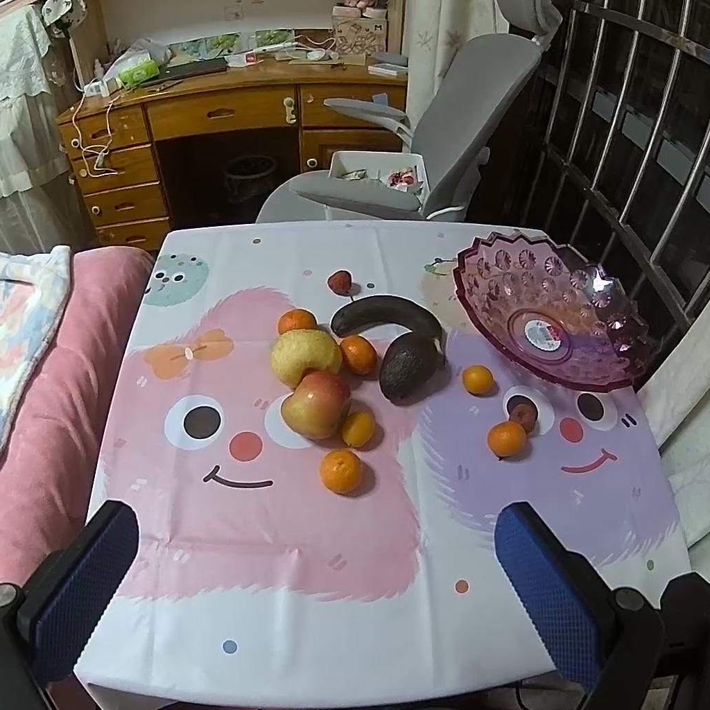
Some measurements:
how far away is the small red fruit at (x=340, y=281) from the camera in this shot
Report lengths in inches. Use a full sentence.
In this image, the depth of the small red fruit at (x=340, y=281) is roughly 21.0 in.
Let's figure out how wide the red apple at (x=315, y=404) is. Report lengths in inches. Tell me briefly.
In reality, the red apple at (x=315, y=404) is 2.1 in wide.
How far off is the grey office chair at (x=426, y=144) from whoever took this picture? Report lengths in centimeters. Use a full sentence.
The grey office chair at (x=426, y=144) lies at roughly 90.8 cm from the camera.
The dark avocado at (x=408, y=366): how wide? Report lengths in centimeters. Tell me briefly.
The dark avocado at (x=408, y=366) measures 5.5 cm across.
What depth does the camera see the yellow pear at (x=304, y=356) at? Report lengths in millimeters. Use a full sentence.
The camera is separated from the yellow pear at (x=304, y=356) by 418 mm.
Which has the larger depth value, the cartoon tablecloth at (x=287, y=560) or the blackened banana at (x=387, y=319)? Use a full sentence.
From the camera's viewpoint, the farther of the cartoon tablecloth at (x=287, y=560) and the blackened banana at (x=387, y=319) is the blackened banana.
